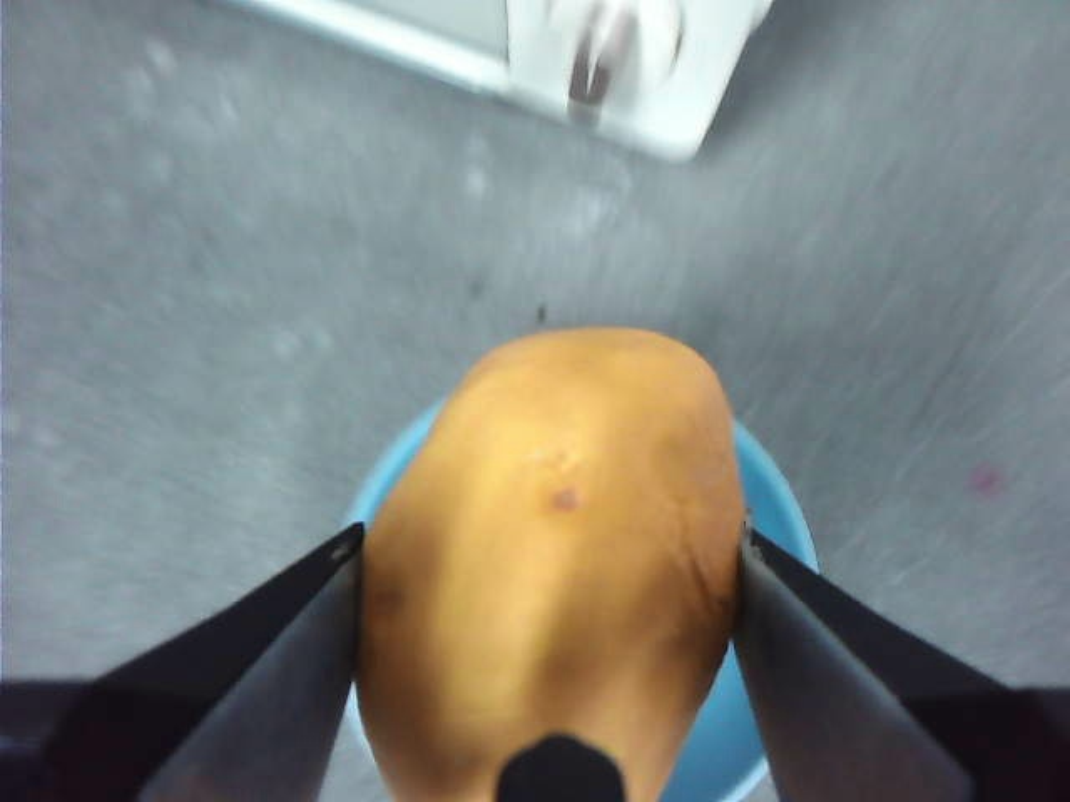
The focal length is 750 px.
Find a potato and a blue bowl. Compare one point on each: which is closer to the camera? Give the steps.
Potato: at (552, 550), depth ≈ 9.6 cm
Blue bowl: at (723, 764), depth ≈ 19.0 cm
Compare the depths: 9.6 < 19.0
Answer: potato
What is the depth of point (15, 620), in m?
0.236
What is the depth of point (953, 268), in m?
0.266
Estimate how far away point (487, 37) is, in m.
0.230
